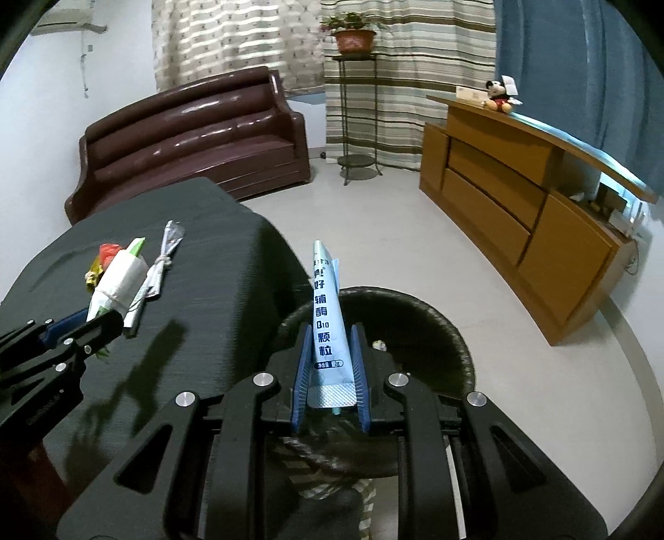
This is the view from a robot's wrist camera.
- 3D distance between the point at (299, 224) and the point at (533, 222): 44in
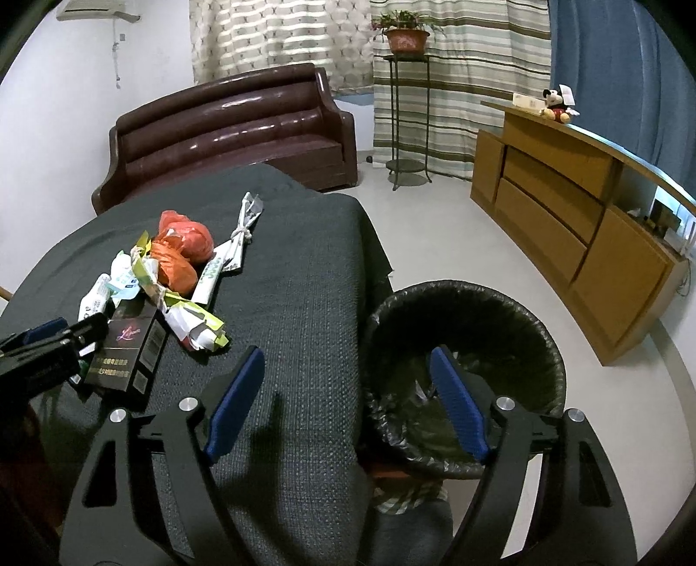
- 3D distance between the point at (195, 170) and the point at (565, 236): 81in
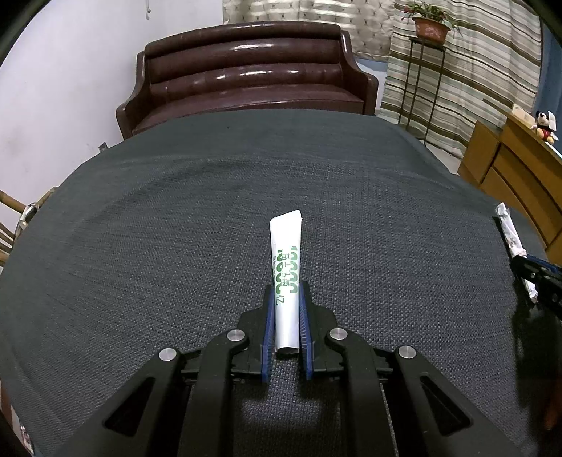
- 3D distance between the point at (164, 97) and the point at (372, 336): 77in
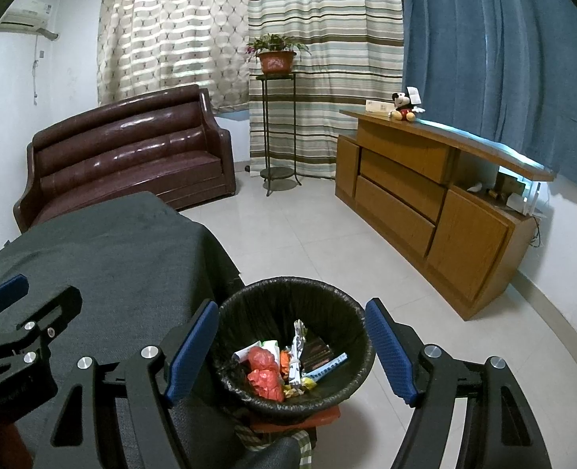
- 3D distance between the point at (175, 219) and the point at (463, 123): 55in
